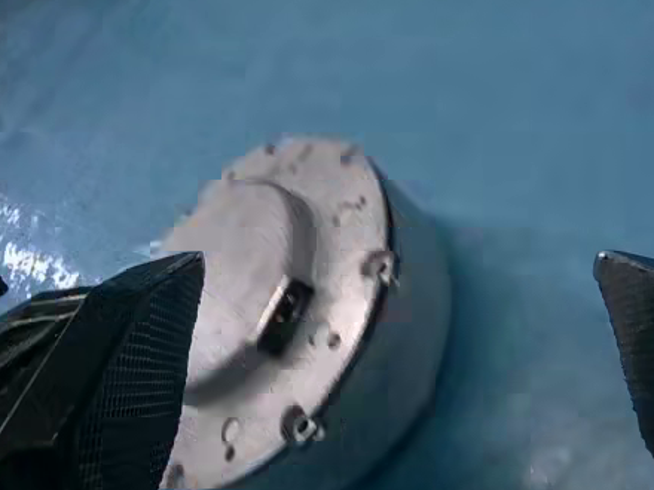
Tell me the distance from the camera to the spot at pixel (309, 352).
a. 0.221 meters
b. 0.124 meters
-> b
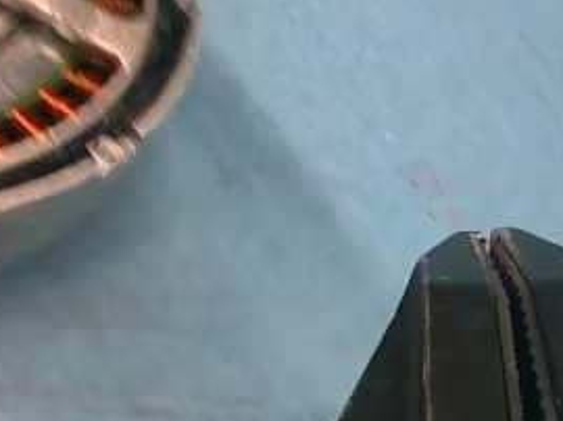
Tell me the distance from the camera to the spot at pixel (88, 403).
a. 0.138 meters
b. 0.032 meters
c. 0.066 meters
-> a
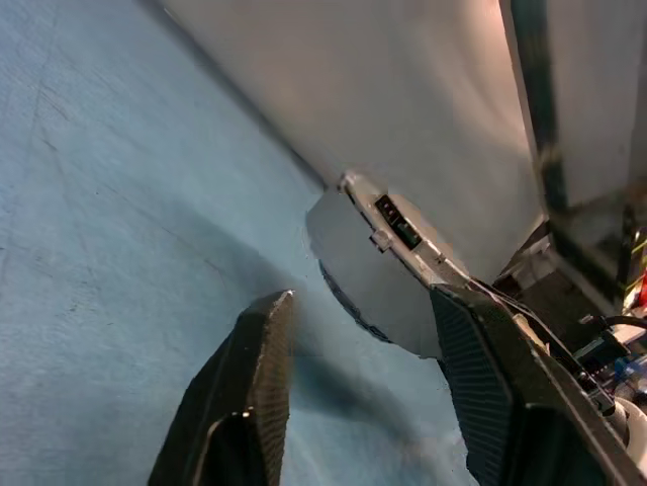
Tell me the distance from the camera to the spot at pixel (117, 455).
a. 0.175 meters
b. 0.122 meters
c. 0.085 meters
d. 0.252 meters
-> c
